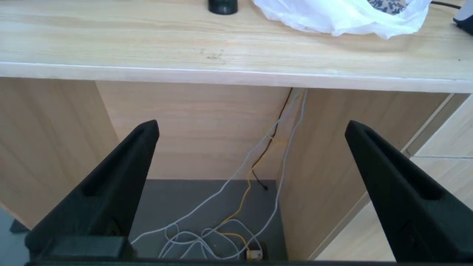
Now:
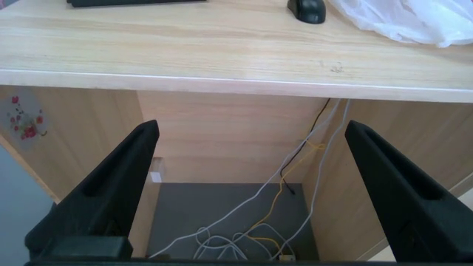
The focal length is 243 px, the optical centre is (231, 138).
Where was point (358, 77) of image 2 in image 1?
[236, 63]
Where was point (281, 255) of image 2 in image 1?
[247, 250]
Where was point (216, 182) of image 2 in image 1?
[189, 179]
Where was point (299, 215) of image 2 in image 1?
[269, 211]
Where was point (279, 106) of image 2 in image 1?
[239, 101]
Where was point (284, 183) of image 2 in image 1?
[256, 179]
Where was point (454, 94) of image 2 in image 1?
[330, 78]
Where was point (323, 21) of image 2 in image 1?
[235, 11]
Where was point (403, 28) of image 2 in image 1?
[302, 17]
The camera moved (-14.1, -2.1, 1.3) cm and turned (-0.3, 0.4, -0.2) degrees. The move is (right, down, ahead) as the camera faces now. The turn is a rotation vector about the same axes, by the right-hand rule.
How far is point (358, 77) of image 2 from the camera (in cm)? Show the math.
In image 1: (236, 63)
Lens distortion: small
Corrected for the turn = (236, 63) rotated by (0.3, -0.4, 0.2) degrees = (235, 62)
Disparity in x = 235 - 358 = -123 px
Pixels from centre = 235 - 231 = 4 px
Depth = (focal length × move right - pixels from centre × move ahead) / disparity = (243 × (-14.1) - 4 × 1.3) / (-123) = (-3426.3 - 5.2) / (-123) = -3431.5 / (-123) = 27.9 cm
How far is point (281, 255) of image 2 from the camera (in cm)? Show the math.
In image 1: (247, 250)
Lens distortion: small
Corrected for the turn = (247, 250) rotated by (0.3, -0.4, 0.2) degrees = (245, 248)
Disparity in x = 245 - 281 = -36 px
Pixels from centre = 245 - 231 = 14 px
Depth = (focal length × move right - pixels from centre × move ahead) / disparity = (243 × (-14.1) - 14 × 1.3) / (-36) = (-3426.3 - 18.2) / (-36) = -3444.5 / (-36) = 95.7 cm
